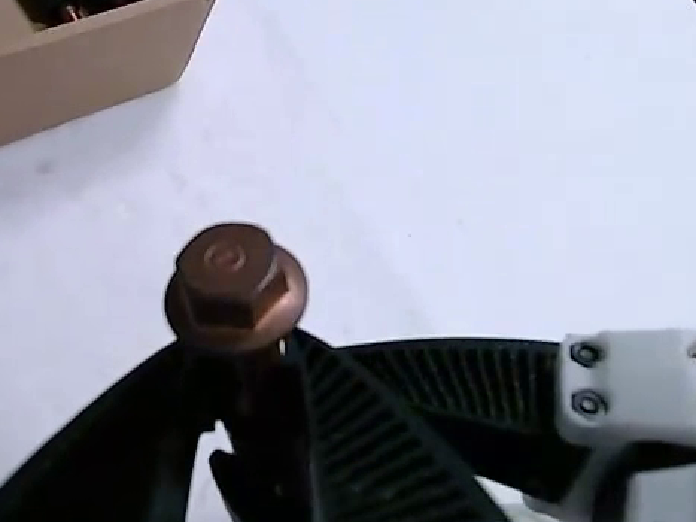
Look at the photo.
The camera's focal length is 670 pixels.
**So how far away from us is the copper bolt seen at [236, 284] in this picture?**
That's 10.1 cm.

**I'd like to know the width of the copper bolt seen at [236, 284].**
Looks like 2.3 cm.

